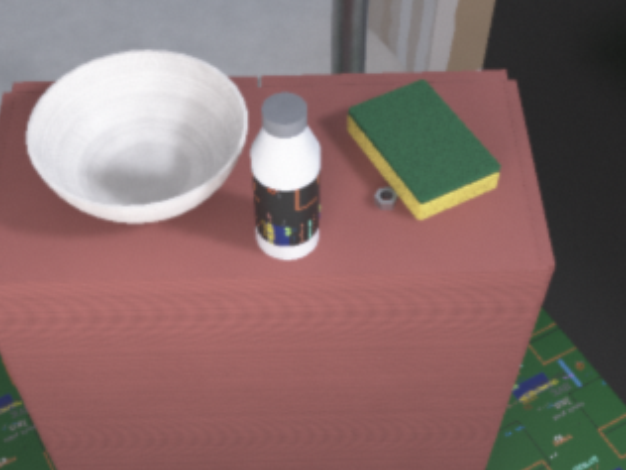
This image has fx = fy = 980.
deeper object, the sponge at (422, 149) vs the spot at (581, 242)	the spot at (581, 242)
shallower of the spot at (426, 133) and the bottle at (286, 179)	the bottle at (286, 179)
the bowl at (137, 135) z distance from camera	32.2 in
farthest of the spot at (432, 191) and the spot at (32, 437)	the spot at (32, 437)
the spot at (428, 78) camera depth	34.2 in
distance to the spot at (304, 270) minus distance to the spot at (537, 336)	-24.2 in
